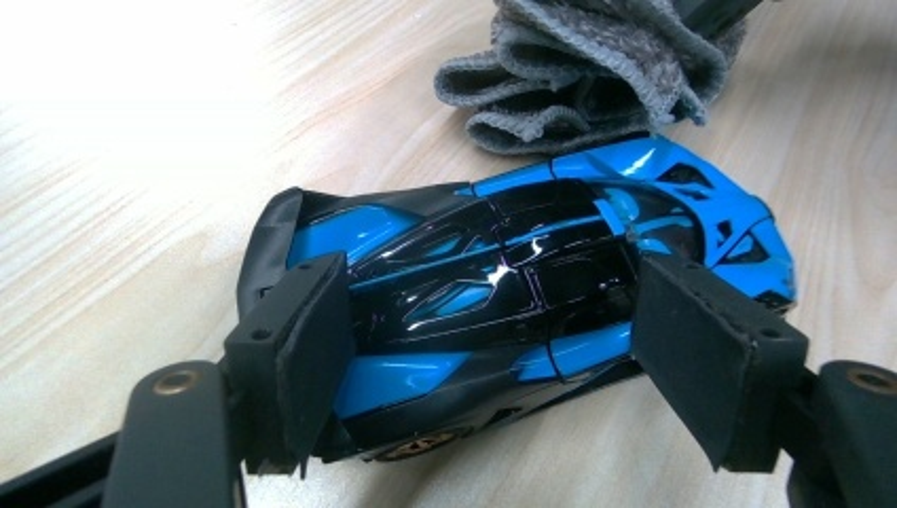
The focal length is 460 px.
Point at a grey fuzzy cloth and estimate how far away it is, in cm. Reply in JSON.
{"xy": [593, 49], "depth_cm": 11.9}
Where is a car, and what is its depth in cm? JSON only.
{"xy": [493, 261], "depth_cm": 9.8}
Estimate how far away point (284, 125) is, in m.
0.180
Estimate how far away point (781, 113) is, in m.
0.192
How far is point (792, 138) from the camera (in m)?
0.183
